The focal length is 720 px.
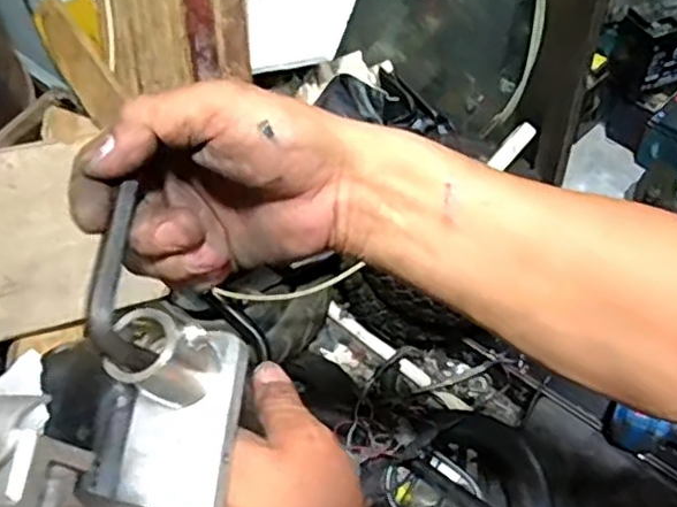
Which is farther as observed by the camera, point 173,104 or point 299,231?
point 299,231

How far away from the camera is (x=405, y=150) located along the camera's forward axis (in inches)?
13.90

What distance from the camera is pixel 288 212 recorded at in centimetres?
35.0

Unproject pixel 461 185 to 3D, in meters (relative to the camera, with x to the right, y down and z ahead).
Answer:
(0.061, -0.034, 0.351)

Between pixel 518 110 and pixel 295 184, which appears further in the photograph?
pixel 518 110

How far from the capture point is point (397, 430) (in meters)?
0.952

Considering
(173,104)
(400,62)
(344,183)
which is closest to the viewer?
(173,104)

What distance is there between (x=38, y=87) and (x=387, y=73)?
21.64 inches

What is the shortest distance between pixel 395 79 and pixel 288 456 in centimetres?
75.9

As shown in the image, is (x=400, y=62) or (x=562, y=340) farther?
(x=400, y=62)

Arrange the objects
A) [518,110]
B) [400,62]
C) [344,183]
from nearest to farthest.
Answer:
[344,183]
[518,110]
[400,62]

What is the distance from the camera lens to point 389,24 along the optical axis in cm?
112.3

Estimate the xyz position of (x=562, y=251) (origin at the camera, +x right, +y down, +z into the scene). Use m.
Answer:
(0.107, -0.001, 0.334)

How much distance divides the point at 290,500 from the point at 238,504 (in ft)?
0.077

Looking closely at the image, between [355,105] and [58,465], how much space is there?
33.49 inches

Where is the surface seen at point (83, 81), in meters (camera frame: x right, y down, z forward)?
(-0.338, -0.231, 1.009)

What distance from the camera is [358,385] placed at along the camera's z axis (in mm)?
1022

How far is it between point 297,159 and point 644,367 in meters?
0.194

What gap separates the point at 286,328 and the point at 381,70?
388 mm

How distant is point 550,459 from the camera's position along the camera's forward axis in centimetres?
85.9

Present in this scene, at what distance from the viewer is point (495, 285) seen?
347 millimetres

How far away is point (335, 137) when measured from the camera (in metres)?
0.337

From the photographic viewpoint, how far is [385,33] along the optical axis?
1.130m
